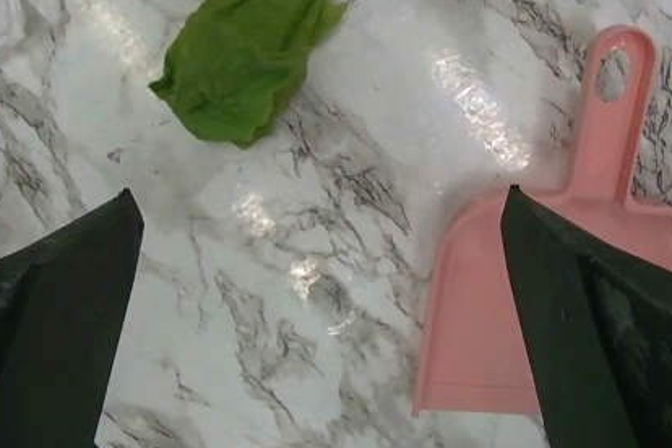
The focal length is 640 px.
What's the camera's distance to the handle? Tell me briefly. Answer: Depth: 28.1 centimeters.
how far away is the green scrap from the camera in this shot
Tell me briefly. Answer: Around 26.8 centimeters.
Jaw opening for the handle? Tell me briefly. Answer: Somewhere near 2.7 centimeters.
What's your best estimate of how long the handle is? Tell me briefly. Answer: Roughly 7.8 centimeters.
How distant is the pink dustpan at (476, 369) from the handle at (609, 127)? Tell me briefly. Answer: About 14.2 centimeters.
